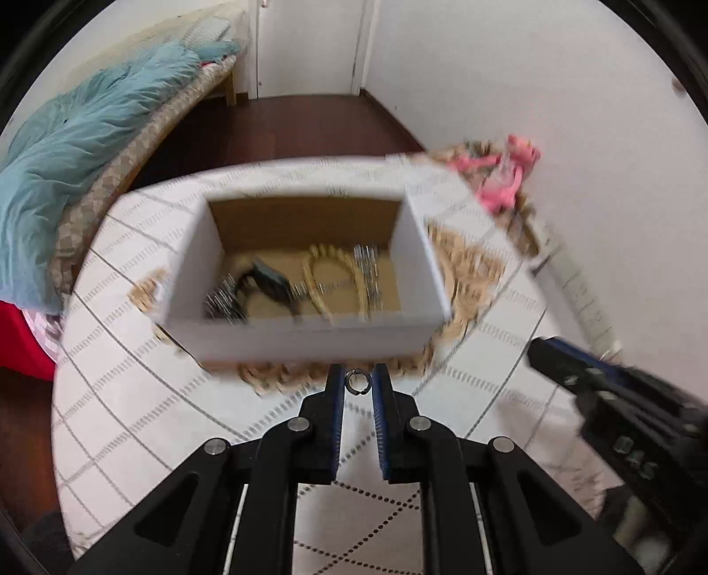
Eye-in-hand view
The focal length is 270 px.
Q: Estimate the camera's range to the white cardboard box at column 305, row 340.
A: 0.163 m.
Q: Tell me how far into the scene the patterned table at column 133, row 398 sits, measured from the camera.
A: 0.159 m.
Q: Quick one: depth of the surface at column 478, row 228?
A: 0.319 m.
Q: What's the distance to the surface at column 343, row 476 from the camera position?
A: 0.160 m.
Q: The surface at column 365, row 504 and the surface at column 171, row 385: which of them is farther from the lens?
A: The surface at column 171, row 385.
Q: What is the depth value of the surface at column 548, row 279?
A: 0.654 m.
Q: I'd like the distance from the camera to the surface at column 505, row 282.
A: 0.274 m.
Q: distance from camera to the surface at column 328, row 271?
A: 0.248 m.
